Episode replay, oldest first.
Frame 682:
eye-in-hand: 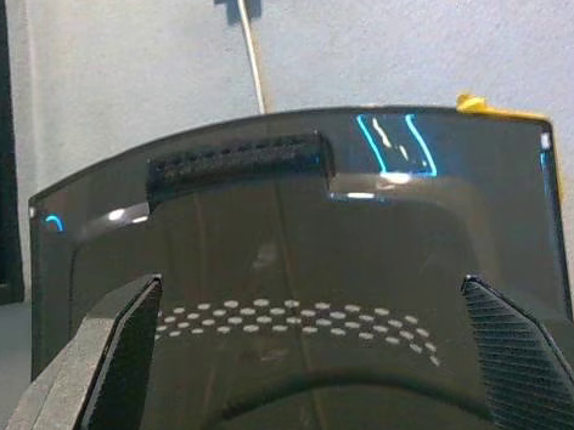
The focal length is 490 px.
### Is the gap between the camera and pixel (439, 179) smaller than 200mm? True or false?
false

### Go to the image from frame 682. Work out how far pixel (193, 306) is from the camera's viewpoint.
roughly 388mm

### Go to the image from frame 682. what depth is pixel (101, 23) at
roughly 618mm

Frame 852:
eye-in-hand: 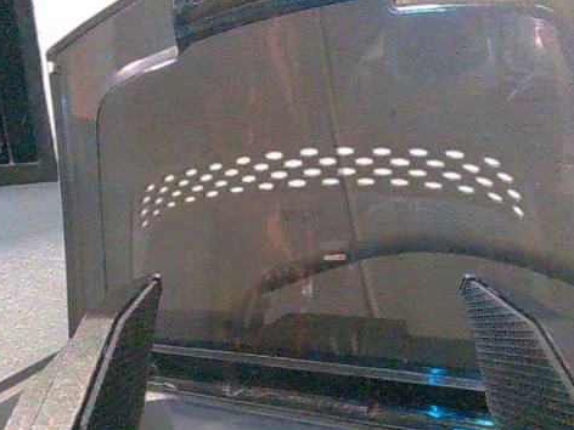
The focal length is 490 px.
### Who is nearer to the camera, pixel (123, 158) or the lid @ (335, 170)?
the lid @ (335, 170)

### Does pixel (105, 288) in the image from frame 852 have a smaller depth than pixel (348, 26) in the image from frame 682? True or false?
true

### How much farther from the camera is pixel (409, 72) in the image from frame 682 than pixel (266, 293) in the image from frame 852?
136mm

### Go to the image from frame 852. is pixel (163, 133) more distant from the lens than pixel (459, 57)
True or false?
true

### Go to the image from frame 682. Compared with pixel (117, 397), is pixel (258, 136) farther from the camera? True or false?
true

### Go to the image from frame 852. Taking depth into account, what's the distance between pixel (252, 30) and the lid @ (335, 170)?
roughly 106mm

